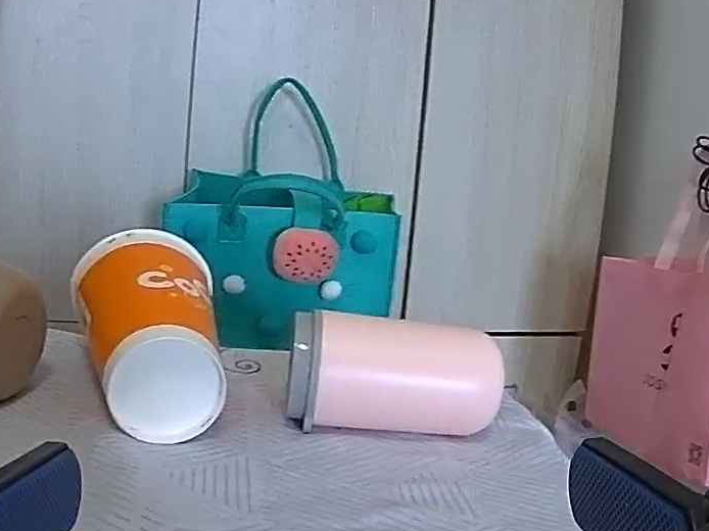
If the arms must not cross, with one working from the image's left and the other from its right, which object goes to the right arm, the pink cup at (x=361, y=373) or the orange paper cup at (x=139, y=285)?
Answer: The pink cup
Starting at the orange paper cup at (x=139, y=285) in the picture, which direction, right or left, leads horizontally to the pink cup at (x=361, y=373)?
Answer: Right
